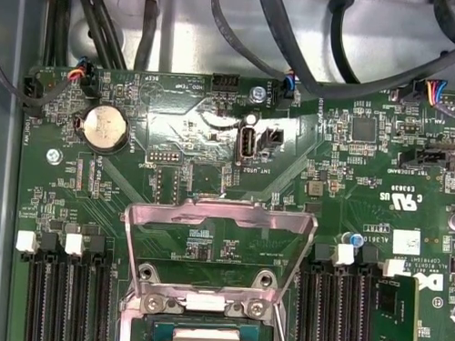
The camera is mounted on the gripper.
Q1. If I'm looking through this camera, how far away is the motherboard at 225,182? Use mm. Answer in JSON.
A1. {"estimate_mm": 170}

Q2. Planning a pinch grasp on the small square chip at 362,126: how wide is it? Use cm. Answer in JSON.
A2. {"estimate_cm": 1}

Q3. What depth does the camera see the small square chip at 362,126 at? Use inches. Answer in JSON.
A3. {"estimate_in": 7}

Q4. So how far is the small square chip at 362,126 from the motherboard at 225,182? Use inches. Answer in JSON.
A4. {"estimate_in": 3}

